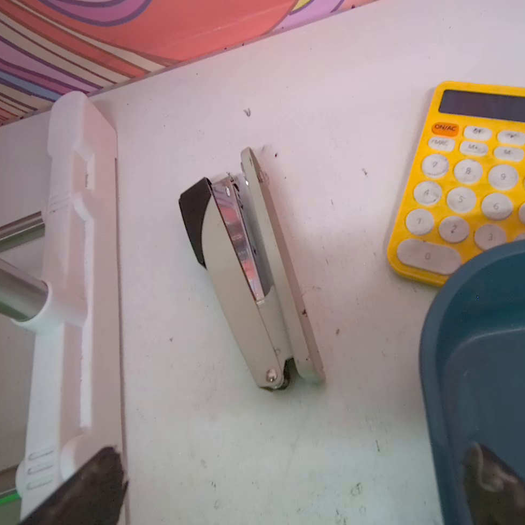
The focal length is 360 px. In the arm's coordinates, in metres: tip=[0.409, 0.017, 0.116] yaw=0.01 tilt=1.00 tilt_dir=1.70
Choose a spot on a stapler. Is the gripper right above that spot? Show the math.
Stapler: pixel (227, 207)
Where the gripper would land: (331, 477)
Error right in the image ≈ -0.059 m
Error up in the image ≈ 0.146 m
Image right, in the arm's axes = (cos(yaw), sin(yaw)) = (cos(0.01), sin(0.01)) = (1.000, 0.010)
Image up, in the arm's axes = (-sin(yaw), cos(yaw)) = (-0.010, 1.000)
Move = error right × image right + error up × image up = -0.059 × (1.000, 0.010) + 0.146 × (-0.010, 1.000) = (-0.060, 0.145) m
New position = tip + move = (0.409, 0.017) + (-0.060, 0.145) = (0.349, 0.162) m
Length of the move = √((-0.060)² + 0.145²) = 0.157 m
Lined up (within 0.02 m)? 0.157 ≥ 0.02, so no
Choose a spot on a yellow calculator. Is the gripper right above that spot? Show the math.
Yellow calculator: pixel (488, 178)
Where the gripper would land: (331, 477)
Error right in the image ≈ 0.105 m
Error up in the image ≈ 0.149 m
Image right, in the arm's axes = (cos(yaw), sin(yaw)) = (cos(0.01), sin(0.01)) = (1.000, 0.010)
Image up, in the arm's axes = (-sin(yaw), cos(yaw)) = (-0.010, 1.000)
Move = error right × image right + error up × image up = 0.105 × (1.000, 0.010) + 0.149 × (-0.010, 1.000) = (0.104, 0.150) m
New position = tip + move = (0.409, 0.017) + (0.104, 0.150) = (0.513, 0.167) m
Length of the move = √(0.104² + 0.150²) = 0.183 m
Lined up (within 0.02 m)? 0.183 ≥ 0.02, so no
